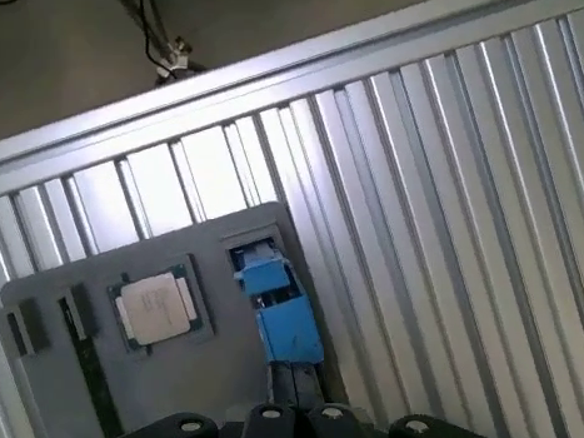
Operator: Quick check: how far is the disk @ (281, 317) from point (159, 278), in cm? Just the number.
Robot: 15.7
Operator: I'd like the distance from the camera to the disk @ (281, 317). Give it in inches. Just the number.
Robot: 7.2
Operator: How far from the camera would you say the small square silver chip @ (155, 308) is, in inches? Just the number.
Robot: 12.5
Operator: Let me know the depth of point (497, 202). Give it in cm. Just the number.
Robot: 35.4
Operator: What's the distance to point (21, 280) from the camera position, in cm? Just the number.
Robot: 31.8
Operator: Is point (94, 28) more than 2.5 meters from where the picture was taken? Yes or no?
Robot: No
